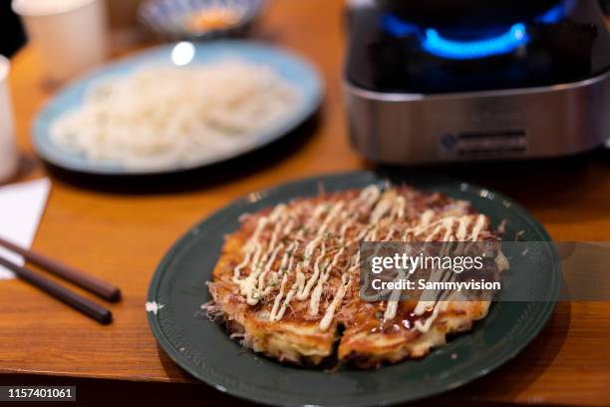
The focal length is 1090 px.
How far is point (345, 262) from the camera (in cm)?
71.2
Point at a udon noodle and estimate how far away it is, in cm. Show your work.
Pixel: (176, 114)
Endpoints: (51, 136), (298, 94)
Apparent size = √((298 - 51)² + (136 - 94)²) = 251 px
Real size ≈ 21.6 cm
Distance from the camera = focal length × real size / apparent size = 1090 × 21.6 / 251 = 93.8 cm
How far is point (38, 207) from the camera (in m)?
0.87
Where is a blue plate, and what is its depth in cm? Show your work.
Pixel: (164, 57)
Endpoints: (33, 129), (316, 71)
Apparent size = √((316 - 33)² + (129 - 71)²) = 289 px
Real size ≈ 26.5 cm
Distance from the camera = focal length × real size / apparent size = 1090 × 26.5 / 289 = 99.9 cm
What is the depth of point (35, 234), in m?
0.83
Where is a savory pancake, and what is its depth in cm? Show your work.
Pixel: (323, 277)
Endpoints: (213, 295), (496, 239)
Apparent size = √((496 - 213)² + (295 - 239)²) = 288 px
Real size ≈ 18.5 cm
Distance from the camera = focal length × real size / apparent size = 1090 × 18.5 / 288 = 70.0 cm
